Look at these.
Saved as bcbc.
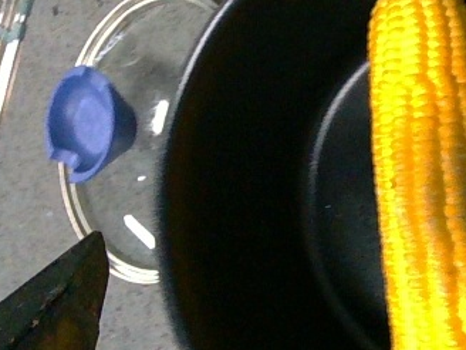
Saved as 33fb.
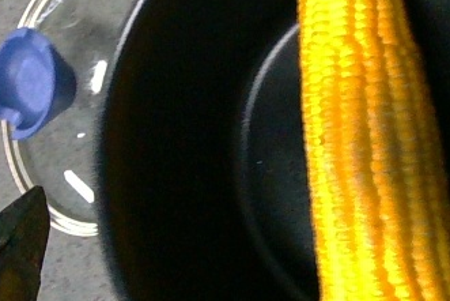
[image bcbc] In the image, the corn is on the right.
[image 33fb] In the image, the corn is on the right.
